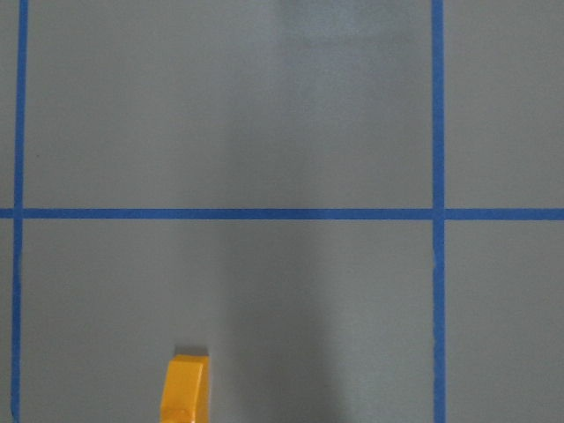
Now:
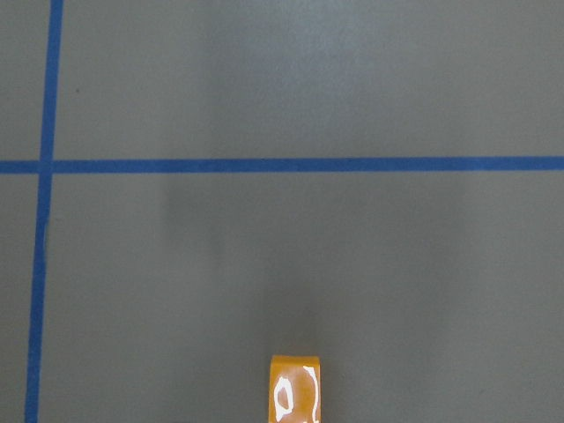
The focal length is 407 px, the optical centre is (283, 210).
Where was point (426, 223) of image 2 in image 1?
[291, 258]
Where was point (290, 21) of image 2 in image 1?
[191, 100]
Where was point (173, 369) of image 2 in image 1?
[109, 362]
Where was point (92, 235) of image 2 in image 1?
[51, 264]
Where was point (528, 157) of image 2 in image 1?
[371, 208]
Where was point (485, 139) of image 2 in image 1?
[338, 193]
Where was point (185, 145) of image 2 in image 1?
[115, 198]
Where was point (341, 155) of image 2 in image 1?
[229, 206]
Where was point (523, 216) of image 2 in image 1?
[366, 254]
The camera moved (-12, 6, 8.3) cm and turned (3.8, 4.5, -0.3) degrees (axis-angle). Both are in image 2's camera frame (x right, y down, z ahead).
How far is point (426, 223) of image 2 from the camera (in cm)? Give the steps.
Match in image 1: (291, 258)
Lens distortion: small
With the camera's turn undone = (291, 258) rotated by (-3.8, -4.5, 0.3) degrees = (259, 286)
Disparity in x = 259 - 426 = -167 px
Pixels from centre = 259 - 283 = -24 px
Depth = (focal length × move right - pixels from centre × move ahead) / disparity = (407 × (-12) - (-24) × 8.3) / (-167) = (-4884 - (-199.2)) / (-167) = -4684.8 / (-167) = 28.1 cm
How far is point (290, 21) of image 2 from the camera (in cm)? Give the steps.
Match in image 1: (191, 100)
Lens distortion: small
With the camera's turn undone = (191, 100) rotated by (-3.8, -4.5, 0.3) degrees = (159, 126)
Disparity in x = 159 - 290 = -131 px
Pixels from centre = 159 - 283 = -124 px
Depth = (focal length × move right - pixels from centre × move ahead) / disparity = (407 × (-12) - (-124) × 8.3) / (-131) = (-4884 - (-1029.2)) / (-131) = -3854.8 / (-131) = 29.4 cm
